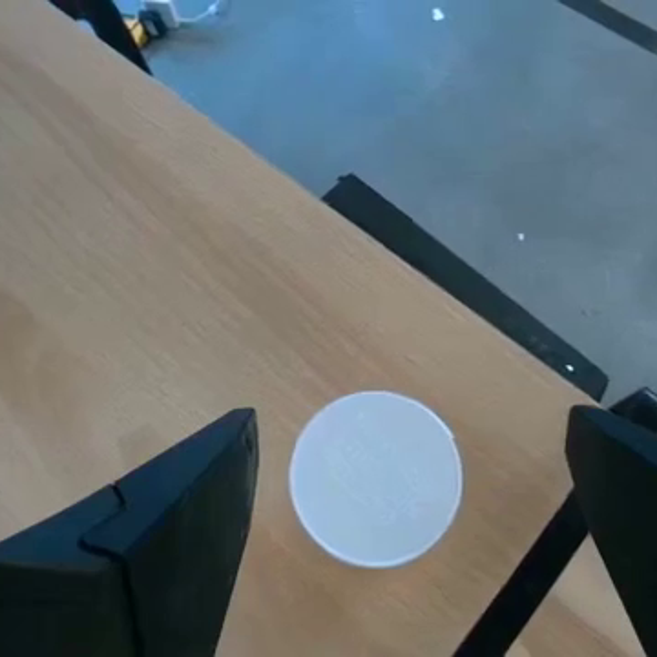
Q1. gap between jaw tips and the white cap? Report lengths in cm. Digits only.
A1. 4.8

